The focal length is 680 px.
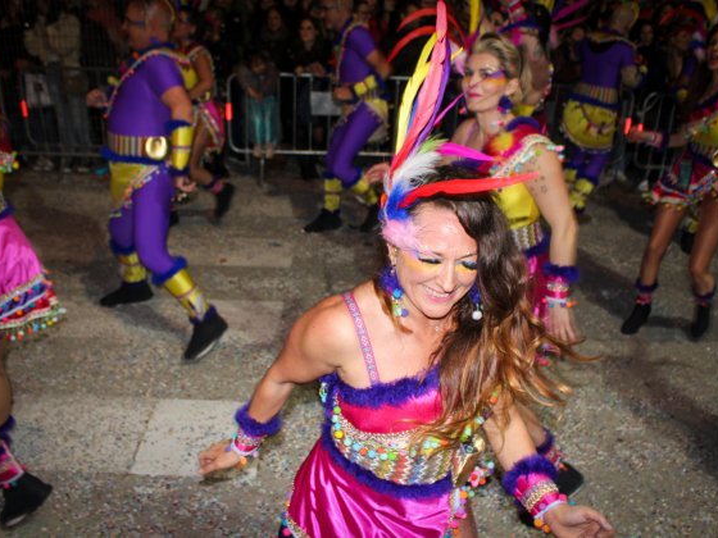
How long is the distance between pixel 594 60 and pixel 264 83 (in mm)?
3583

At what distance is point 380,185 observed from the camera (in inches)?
281

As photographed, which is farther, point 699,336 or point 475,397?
point 699,336

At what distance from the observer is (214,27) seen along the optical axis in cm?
804

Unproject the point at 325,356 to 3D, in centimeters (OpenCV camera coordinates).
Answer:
(-9, 24, 188)

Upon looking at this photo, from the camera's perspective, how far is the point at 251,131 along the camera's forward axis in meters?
8.17

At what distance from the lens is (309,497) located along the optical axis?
201 cm

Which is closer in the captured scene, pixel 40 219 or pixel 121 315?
pixel 121 315

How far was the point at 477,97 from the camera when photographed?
312cm

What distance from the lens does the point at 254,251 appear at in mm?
6040

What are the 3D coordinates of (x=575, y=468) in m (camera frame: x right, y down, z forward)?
(1.11, 1.03, 3.48)

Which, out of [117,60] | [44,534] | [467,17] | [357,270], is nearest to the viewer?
[44,534]

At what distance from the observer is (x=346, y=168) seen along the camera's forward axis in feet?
20.1

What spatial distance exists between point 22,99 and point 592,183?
21.0ft

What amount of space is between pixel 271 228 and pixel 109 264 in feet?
5.18

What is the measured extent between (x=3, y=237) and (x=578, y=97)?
5.67 m

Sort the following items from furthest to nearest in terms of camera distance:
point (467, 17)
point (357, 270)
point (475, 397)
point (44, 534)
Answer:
1. point (467, 17)
2. point (357, 270)
3. point (44, 534)
4. point (475, 397)

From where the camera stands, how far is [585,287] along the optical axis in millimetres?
5604

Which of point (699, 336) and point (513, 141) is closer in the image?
point (513, 141)

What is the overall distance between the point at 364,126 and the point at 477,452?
442 centimetres

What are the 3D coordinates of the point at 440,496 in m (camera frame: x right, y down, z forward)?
(0.24, 0.66, 1.97)

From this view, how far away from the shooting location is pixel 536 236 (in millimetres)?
3153

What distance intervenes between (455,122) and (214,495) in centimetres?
631
